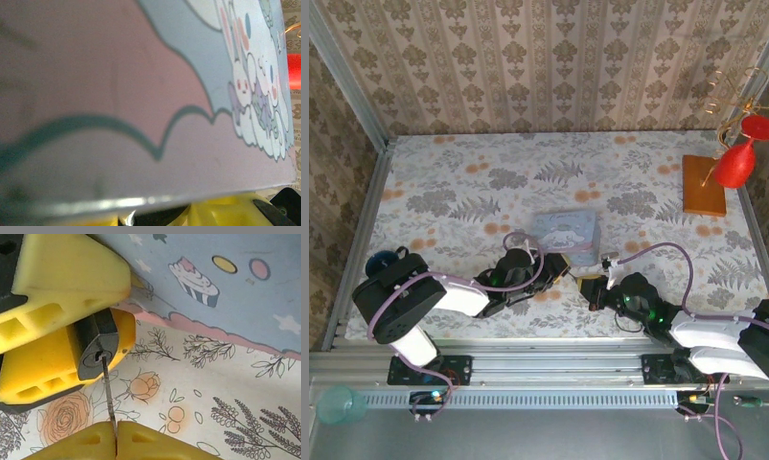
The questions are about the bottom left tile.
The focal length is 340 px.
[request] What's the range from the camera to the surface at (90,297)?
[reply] Roughly 0.102m
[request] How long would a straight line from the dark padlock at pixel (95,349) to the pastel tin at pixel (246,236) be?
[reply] Roughly 0.070m
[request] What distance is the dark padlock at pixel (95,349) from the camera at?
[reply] Roughly 0.120m
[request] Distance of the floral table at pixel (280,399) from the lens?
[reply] Roughly 0.153m
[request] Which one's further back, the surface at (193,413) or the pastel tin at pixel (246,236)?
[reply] The surface at (193,413)
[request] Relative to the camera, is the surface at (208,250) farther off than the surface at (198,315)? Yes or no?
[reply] No
